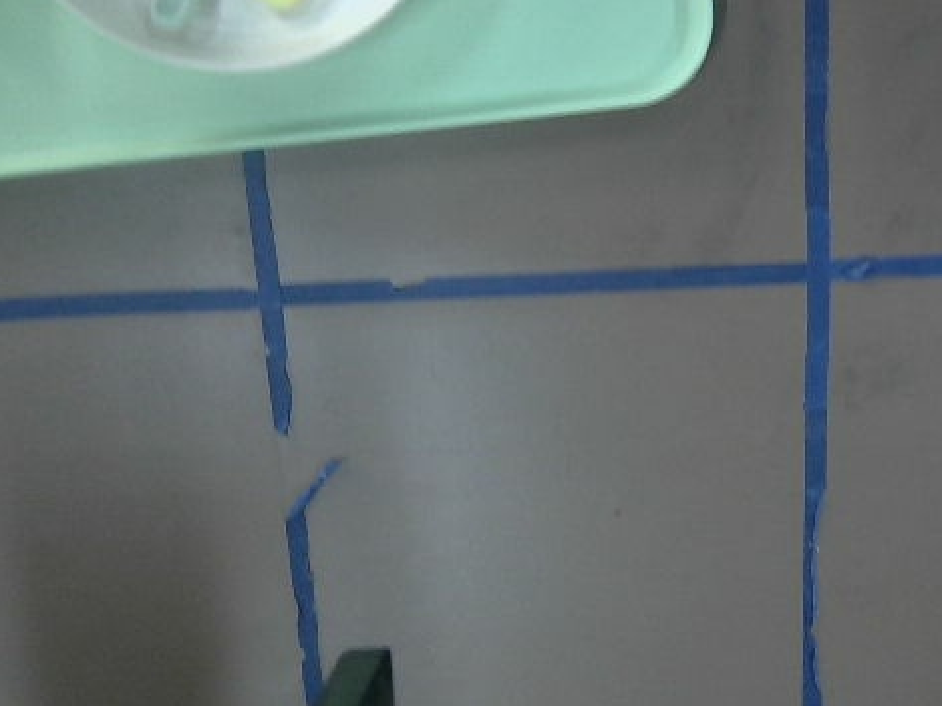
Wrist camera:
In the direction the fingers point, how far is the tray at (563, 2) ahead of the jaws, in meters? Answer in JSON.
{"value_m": 0.239}

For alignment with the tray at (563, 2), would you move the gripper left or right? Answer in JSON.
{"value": "left"}

